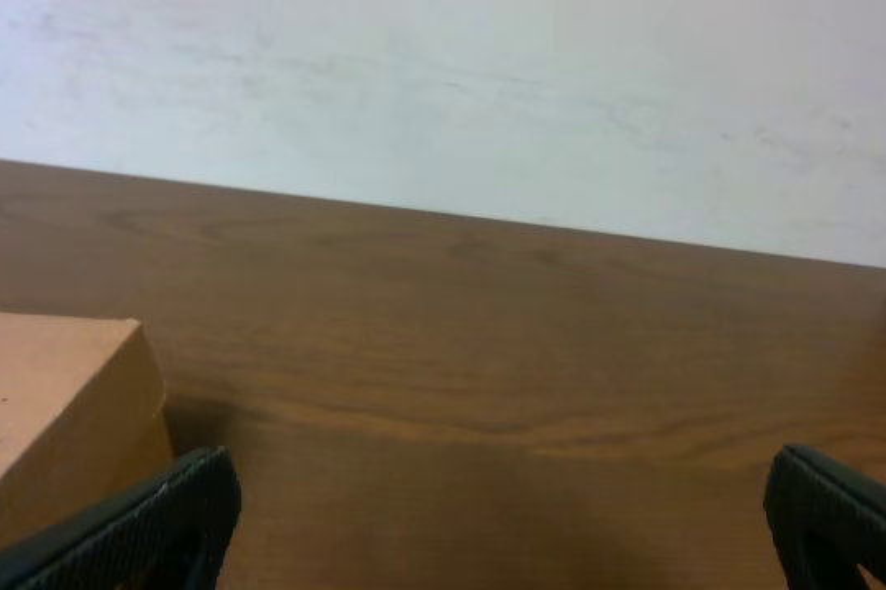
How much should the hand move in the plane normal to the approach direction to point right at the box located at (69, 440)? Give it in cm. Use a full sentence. The alignment correction needed for the box located at (69, 440) in the gripper frame is 14.5 centimetres to the left and 5.1 centimetres down.
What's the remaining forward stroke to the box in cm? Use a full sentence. The along-axis distance from the fingertips to the box works out to 7.2 centimetres.
